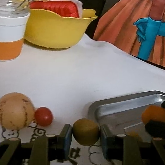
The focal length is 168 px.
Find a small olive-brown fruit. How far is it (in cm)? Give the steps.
Position in the image: (85, 132)
Edge pixels: (85, 118), (85, 146)
Apparent size = 146 - 118 = 28 px
Real size: about 2.7 cm
Depth = focal length * real size / apparent size = 168 * 2.7 / 28 = 16.2 cm
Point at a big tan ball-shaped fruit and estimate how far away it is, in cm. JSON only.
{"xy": [14, 111], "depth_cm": 17.2}
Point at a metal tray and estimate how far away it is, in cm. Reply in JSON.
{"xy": [129, 110], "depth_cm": 28.7}
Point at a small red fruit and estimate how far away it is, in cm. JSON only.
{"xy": [44, 116], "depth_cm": 19.9}
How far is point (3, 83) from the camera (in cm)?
24.9
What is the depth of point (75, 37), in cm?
38.5
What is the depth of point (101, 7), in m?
0.69
